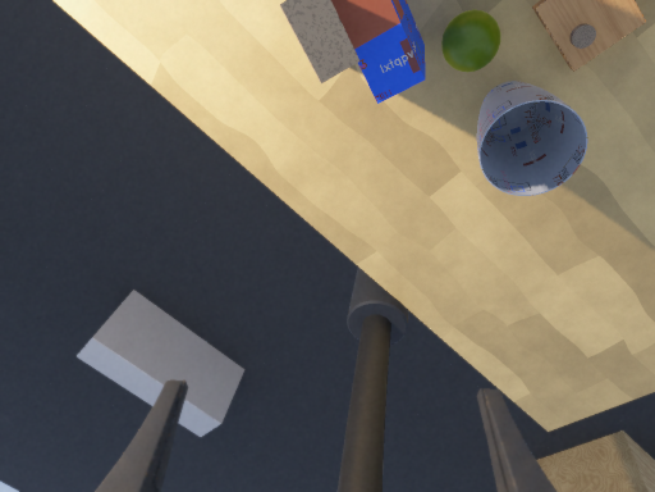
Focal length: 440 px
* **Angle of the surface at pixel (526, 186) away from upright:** 2 deg
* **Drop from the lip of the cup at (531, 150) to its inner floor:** 12 centimetres
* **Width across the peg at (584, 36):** 2 centimetres
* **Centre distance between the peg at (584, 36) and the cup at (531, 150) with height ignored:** 9 centimetres
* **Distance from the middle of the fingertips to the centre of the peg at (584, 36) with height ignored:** 17 centimetres
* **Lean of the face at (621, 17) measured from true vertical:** 90 deg
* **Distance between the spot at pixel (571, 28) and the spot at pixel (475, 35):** 10 centimetres
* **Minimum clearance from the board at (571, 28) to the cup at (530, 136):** 3 centimetres
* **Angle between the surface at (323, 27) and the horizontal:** 12 deg
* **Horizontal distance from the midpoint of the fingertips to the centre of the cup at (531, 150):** 13 centimetres
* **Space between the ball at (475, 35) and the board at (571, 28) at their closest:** 3 centimetres
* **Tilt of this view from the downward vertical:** 35 deg
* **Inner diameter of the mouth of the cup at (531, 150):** 8 centimetres
